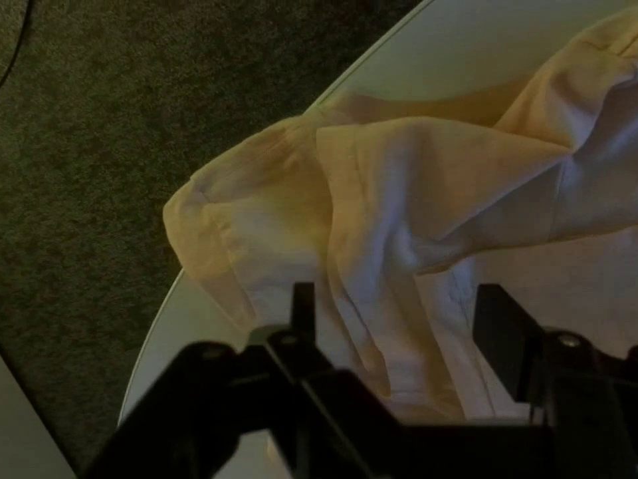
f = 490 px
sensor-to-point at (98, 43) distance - 1036 mm
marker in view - false
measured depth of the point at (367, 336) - 269 mm
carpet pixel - (80, 279)
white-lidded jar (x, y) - no white-lidded jar in this image
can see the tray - false
